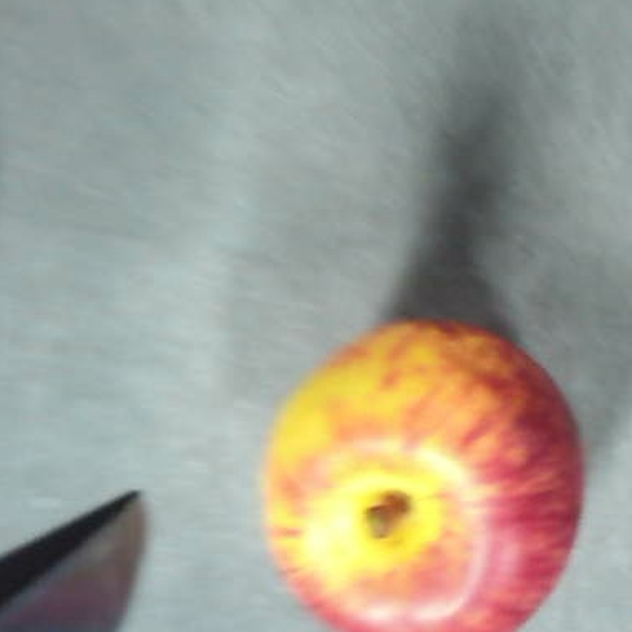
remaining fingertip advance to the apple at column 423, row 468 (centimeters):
1.2
